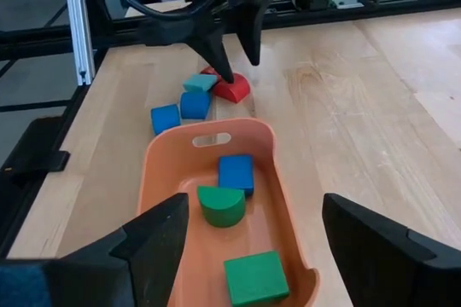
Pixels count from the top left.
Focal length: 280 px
Shifting the gripper to the camera's right: is that moving closer to the light blue block at pixel (200, 82)?
=> no
Which would a lidar pulse from the camera bounce back from later: the red block at pixel (234, 92) or the green half-round block at pixel (221, 199)?
=> the red block
Suppose someone insists the light blue block at pixel (200, 82) is not closer to the camera than the green half-round block at pixel (221, 199). Are they wrong or right?
=> right
